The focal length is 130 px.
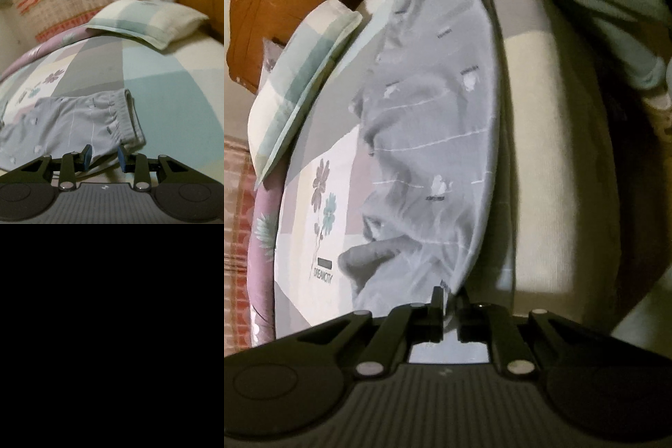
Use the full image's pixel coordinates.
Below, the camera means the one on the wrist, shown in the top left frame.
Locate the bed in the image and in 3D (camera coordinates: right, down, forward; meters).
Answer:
(178,103), at (0.128, -0.017, 0.222)

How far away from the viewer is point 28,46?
220.1 cm

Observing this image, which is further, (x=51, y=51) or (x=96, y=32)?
(x=51, y=51)

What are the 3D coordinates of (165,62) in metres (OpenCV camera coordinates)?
(0.159, -0.146, 0.334)

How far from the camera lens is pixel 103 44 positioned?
0.597 m

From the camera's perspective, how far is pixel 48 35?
2.116 m

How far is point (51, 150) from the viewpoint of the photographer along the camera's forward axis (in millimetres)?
225

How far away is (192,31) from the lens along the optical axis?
1.327 feet

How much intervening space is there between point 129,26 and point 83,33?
0.476 meters

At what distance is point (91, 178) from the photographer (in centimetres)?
17.2

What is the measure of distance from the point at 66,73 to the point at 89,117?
311 mm

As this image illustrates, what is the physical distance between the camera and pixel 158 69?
0.318 meters

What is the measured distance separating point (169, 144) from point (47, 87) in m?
0.454

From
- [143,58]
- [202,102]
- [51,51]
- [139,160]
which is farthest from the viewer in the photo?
[51,51]

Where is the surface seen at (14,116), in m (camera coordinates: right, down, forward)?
(-0.368, 0.013, 0.386)

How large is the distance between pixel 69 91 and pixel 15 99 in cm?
36.8

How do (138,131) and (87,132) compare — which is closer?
(138,131)

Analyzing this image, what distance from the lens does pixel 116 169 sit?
17.4 cm
